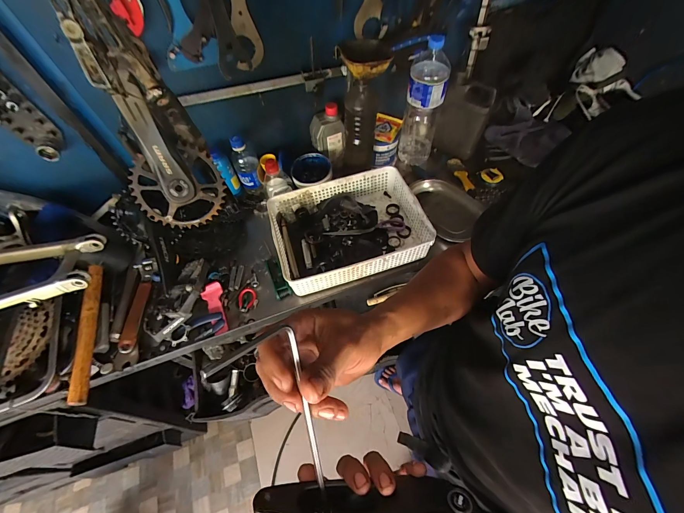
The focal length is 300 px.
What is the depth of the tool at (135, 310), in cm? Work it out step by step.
Opposite edges: (151, 260), (123, 369)
Physical size across the line of sight ≈ 23.9 cm
Apparent size = √((151 − 123)² + (369 − 260)²) = 113 px
Distance = focal length × physical size / apparent size = 300 × 23.9 / 113 = 63.5 cm
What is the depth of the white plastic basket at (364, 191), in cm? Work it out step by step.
Opposite edges: (276, 252), (422, 208)
Physical size across the line of sight ≈ 35.6 cm
Apparent size = √((422 − 276)² + (252 − 208)²) = 152 px
Distance = focal length × physical size / apparent size = 300 × 35.6 / 152 = 70.3 cm
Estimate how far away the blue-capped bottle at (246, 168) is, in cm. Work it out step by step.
Opposite edges: (232, 136), (257, 193)
Physical size across the line of sight ≈ 16.1 cm
Apparent size = √((257 − 232)² + (193 − 136)²) = 62 px
Distance = focal length × physical size / apparent size = 300 × 16.1 / 62 = 77.9 cm
